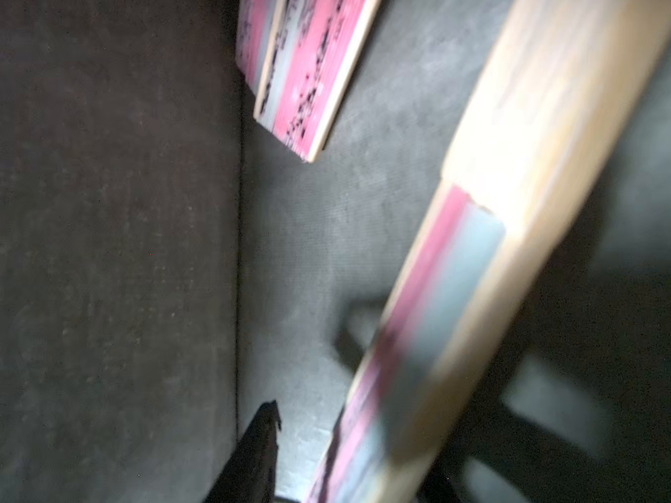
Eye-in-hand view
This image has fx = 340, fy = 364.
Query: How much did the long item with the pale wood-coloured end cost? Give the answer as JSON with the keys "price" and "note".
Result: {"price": null, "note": "The photo can't show what it cost."}
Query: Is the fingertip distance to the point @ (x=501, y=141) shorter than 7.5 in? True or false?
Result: true
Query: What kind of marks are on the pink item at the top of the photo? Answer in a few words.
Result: Small dark speckles
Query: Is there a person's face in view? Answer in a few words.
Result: No, there isn't.
